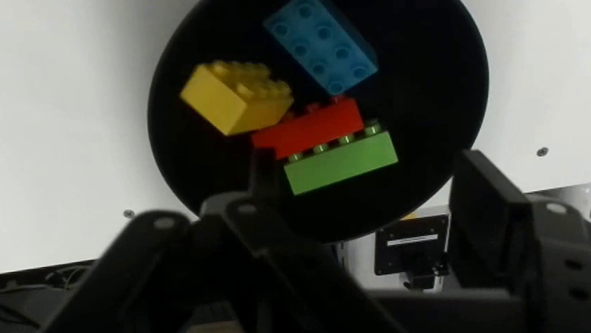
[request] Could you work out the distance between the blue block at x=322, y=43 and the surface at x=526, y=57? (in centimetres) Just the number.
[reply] 14.7
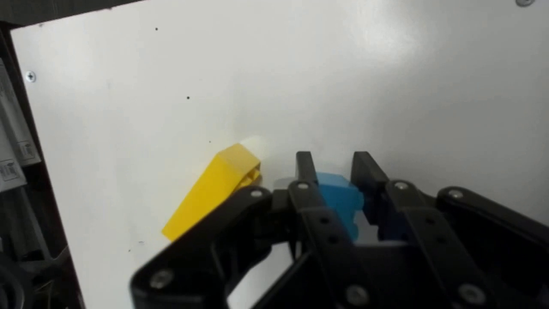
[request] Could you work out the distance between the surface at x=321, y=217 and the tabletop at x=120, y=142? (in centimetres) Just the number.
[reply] 17.1
